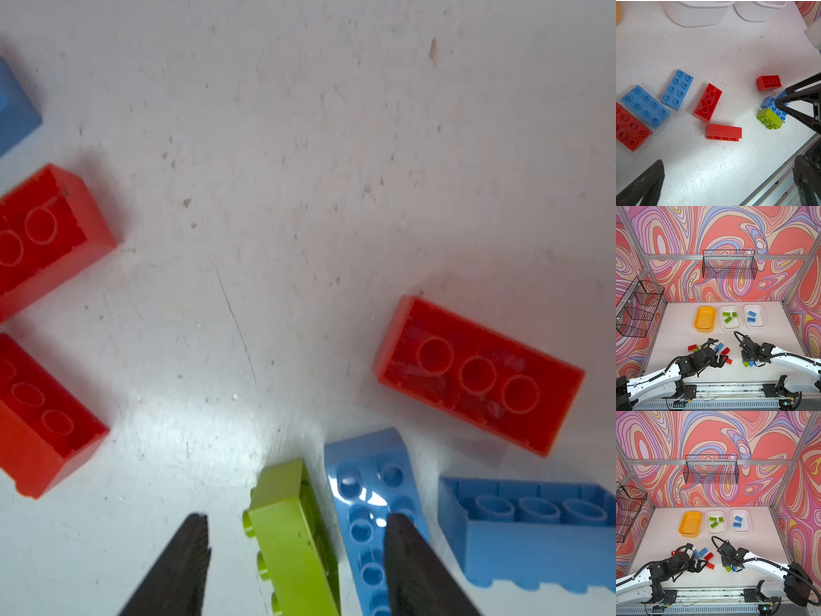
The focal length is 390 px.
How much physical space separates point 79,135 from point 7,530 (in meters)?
0.17

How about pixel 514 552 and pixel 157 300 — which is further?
pixel 157 300

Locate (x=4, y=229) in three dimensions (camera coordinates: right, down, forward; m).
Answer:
(-0.118, -0.028, 0.146)

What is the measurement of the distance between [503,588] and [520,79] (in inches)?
7.60

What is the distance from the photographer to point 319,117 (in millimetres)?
157

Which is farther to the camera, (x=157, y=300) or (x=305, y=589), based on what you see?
(x=157, y=300)

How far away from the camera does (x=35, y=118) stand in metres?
0.16

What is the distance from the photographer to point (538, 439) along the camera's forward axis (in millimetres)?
137

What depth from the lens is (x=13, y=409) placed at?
0.14m

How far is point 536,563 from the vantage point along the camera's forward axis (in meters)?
0.13

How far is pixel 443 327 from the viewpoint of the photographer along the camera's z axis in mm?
138

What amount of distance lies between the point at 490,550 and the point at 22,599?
0.21 m

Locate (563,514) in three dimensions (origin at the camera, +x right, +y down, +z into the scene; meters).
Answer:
(0.095, 0.072, 0.146)

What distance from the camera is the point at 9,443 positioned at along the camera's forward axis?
0.14 meters

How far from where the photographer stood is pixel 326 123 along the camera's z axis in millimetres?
157

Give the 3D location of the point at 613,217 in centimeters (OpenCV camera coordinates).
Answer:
(11.8, -3.3, 15.5)

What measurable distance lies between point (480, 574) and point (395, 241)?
0.12 metres

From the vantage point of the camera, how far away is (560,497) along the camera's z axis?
0.509 ft

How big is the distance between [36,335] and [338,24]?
0.18 metres

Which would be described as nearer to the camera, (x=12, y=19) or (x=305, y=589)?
(x=305, y=589)
